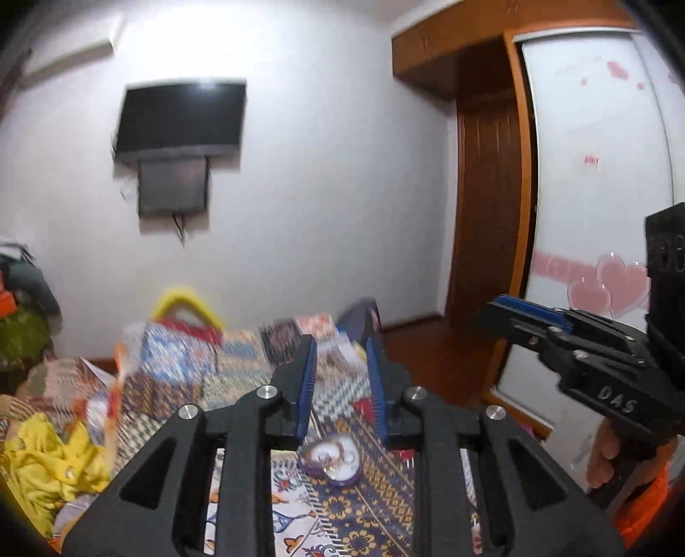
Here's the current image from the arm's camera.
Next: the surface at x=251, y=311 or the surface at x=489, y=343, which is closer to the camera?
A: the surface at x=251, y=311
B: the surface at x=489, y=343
A
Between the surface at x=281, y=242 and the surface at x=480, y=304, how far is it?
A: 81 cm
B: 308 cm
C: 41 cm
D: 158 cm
D
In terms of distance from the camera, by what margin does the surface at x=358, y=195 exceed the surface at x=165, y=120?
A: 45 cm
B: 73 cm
B
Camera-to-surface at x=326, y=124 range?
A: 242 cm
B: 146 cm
B
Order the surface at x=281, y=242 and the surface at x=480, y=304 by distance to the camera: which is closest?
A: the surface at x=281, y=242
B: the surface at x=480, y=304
A
